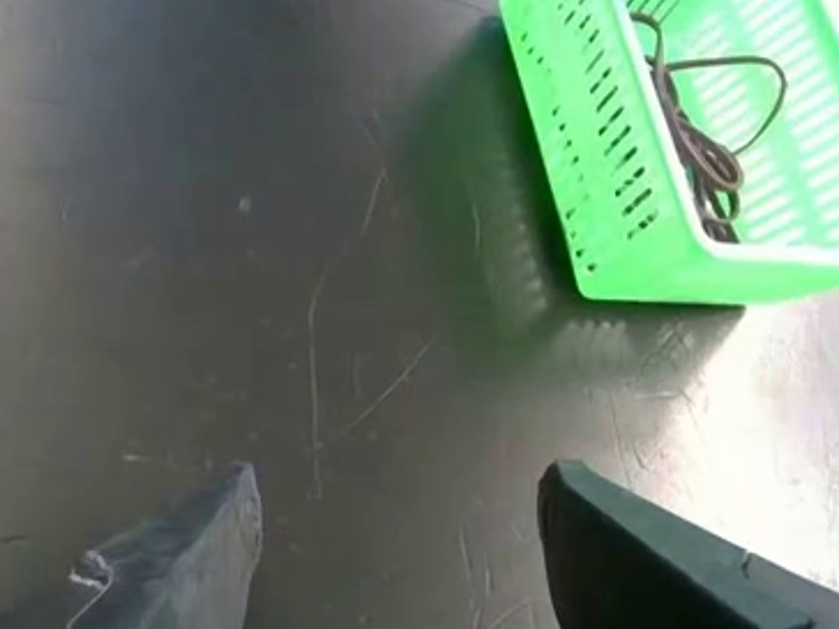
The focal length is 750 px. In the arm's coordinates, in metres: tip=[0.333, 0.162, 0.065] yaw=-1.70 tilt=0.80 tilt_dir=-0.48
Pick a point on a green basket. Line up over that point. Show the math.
Green basket: pixel (821, 169)
Going straight down, the gripper lands at: (278, 571)
Gap right in the image ≈ 0.185 m
Gap up in the image ≈ 0.143 m
Image right, in the arm's axes = (cos(yaw), sin(yaw)) = (cos(-1.70), sin(-1.70)) = (-0.129, -0.992)
Image up, in the arm's axes = (-sin(yaw), cos(yaw)) = (0.992, -0.129)
Move = gap right · image right + gap up · image up = 0.185 · (-0.129, -0.992) + 0.143 · (0.992, -0.129) = (0.118, -0.202) m
New position = tip + move = (0.333, 0.162) + (0.118, -0.202) = (0.451, -0.040) m
Distance to move = √(0.118² + (-0.202)²) = 0.234 m
Lined up already (within 0.02 m)? 0.234 ≥ 0.02, so no
